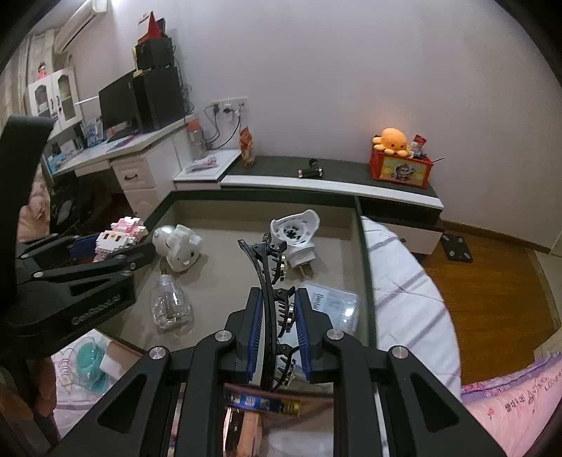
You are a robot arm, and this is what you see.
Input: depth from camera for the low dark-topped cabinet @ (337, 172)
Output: 108.7 cm.
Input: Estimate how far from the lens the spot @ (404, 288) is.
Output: 22.2 cm.
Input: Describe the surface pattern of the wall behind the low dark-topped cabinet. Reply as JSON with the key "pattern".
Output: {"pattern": "plain"}
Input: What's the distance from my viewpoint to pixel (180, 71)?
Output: 95.4 cm.
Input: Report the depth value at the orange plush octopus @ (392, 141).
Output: 87.8 cm.
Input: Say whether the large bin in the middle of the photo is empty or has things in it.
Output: It has things in it
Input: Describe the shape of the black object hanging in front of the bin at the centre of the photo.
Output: Long, thin and twisted
